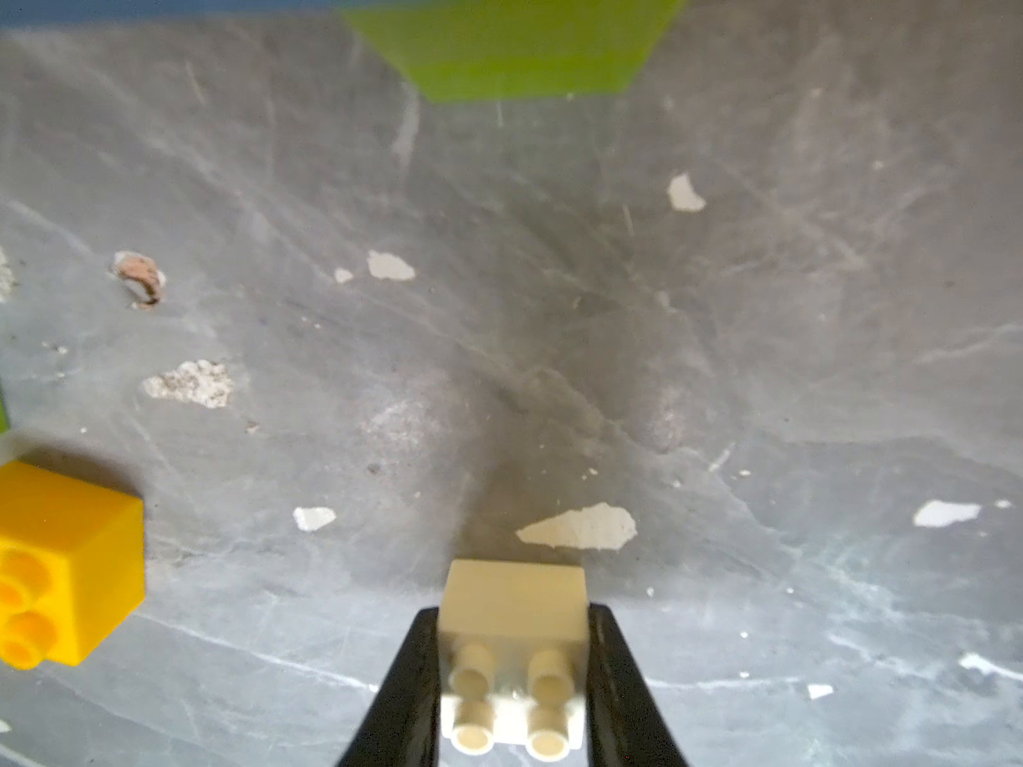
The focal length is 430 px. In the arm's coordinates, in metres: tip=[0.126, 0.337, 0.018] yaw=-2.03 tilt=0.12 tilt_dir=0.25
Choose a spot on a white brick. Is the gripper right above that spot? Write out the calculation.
White brick: pixel (512, 594)
Where the gripper would land: (508, 631)
Gap right in the picture: about 0.001 m
Gap up in the picture: about 0.009 m
Picture right, in the arm's axes = (cos(yaw), sin(yaw)) = (cos(-2.03), sin(-2.03)) = (-0.443, -0.896)
Picture up, in the arm's axes = (-sin(yaw), cos(yaw)) = (0.896, -0.443)
Move = gap right * picture right + gap up * picture up = 0.001 * (-0.443, -0.896) + 0.009 * (0.896, -0.443) = (0.008, -0.005) m
Goal = tip + move = (0.126, 0.337) + (0.008, -0.005) = (0.134, 0.332) m
Distance to move = sqrt(0.008^2 + (-0.005)^2) = 0.009 m
Lined up (within 0.02 m)? 0.009 < 0.02, so yes
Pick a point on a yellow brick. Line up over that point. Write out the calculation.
Yellow brick: pixel (28, 565)
Where the gripper would land: (508, 631)
Gap right in the picture: about -0.098 m
Gap up in the picture: about 0.017 m
Picture right, in the arm's axes = (cos(yaw), sin(yaw)) = (cos(-2.03), sin(-2.03)) = (-0.443, -0.896)
Picture up, in the arm's axes = (-sin(yaw), cos(yaw)) = (0.896, -0.443)
Move = gap right * picture right + gap up * picture up = -0.098 * (-0.443, -0.896) + 0.017 * (0.896, -0.443) = (0.059, 0.080) m
Goal = tip + move = (0.126, 0.337) + (0.059, 0.080) = (0.185, 0.417) m
Distance to move = sqrt(0.059^2 + 0.080^2) = 0.099 m
Lined up before moving (within 0.02 m)? 0.099 >= 0.02, so no
